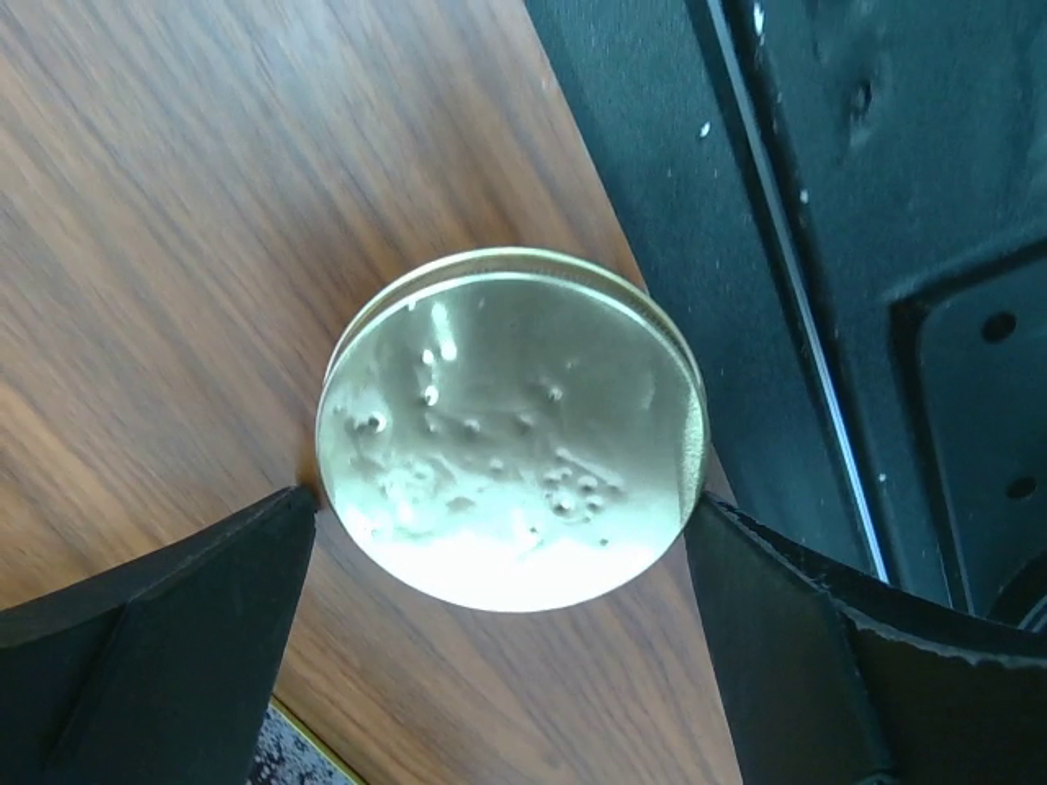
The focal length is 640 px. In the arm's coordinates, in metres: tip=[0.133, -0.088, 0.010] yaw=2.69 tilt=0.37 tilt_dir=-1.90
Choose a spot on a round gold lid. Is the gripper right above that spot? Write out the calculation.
Round gold lid: at (514, 434)
Going straight down, the gripper lands at: (498, 502)
Gap right in the picture ≈ 0.005 m
Gap up in the picture ≈ 0.029 m
Picture right, in the arm's axes = (cos(yaw), sin(yaw)) = (cos(2.69), sin(2.69)) = (-0.900, 0.436)
Picture up, in the arm's axes = (-sin(yaw), cos(yaw)) = (-0.436, -0.900)
Move = gap right × picture right + gap up × picture up = 0.005 × (-0.900, 0.436) + 0.029 × (-0.436, -0.900) = (-0.017, -0.024) m
New position = tip + move = (0.133, -0.088) + (-0.017, -0.024) = (0.116, -0.112) m
Distance to move = √((-0.017)² + (-0.024)²) = 0.029 m
Lined up (within 0.02 m)? 0.029 ≥ 0.02, so no
